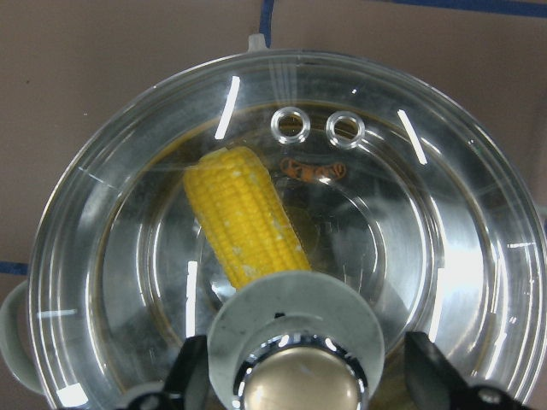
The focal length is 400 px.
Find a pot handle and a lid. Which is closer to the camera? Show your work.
Pot handle: pixel (18, 360), depth ≈ 20.5 cm
Lid: pixel (405, 205), depth ≈ 25.7 cm
Depths: 20.5 < 25.7
Closer: pot handle
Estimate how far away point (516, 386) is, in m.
0.198
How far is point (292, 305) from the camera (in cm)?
15.6
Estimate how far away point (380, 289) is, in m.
0.281
